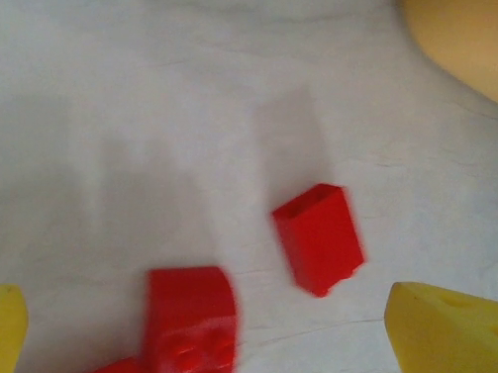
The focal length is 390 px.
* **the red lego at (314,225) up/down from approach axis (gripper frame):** down: 23 millimeters
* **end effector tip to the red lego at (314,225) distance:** 82 millimeters
